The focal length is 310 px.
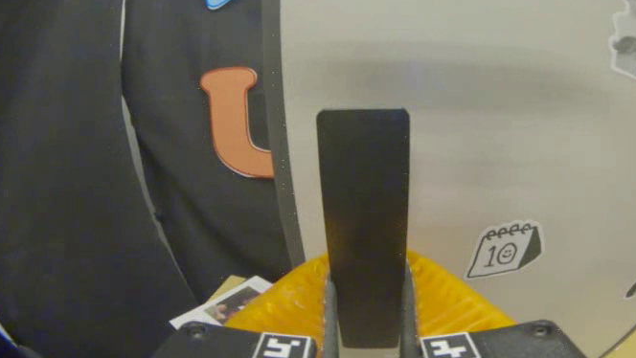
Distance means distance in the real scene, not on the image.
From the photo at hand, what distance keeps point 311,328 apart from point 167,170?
2.937ft

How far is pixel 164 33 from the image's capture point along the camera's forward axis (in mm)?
745

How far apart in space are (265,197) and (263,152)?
133mm

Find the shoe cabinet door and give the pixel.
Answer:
(508,70)

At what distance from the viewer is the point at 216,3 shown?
0.665m

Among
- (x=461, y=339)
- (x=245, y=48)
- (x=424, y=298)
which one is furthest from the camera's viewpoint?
(x=245, y=48)

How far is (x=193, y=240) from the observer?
92.2cm

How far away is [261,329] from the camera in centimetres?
8.7

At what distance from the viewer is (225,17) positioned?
0.679 m

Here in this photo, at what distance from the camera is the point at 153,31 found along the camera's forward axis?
749 millimetres

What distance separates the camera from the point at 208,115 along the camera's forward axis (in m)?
0.776

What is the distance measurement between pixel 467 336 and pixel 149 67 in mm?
1004

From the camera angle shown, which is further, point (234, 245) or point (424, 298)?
point (234, 245)

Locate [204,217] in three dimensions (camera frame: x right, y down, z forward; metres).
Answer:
(-0.338, 0.141, 0.871)

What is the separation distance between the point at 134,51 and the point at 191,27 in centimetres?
24.3

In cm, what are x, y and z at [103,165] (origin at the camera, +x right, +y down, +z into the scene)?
(-66.3, -1.3, 77.6)

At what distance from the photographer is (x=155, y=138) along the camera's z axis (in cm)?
84.6

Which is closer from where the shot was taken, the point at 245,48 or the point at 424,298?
the point at 424,298
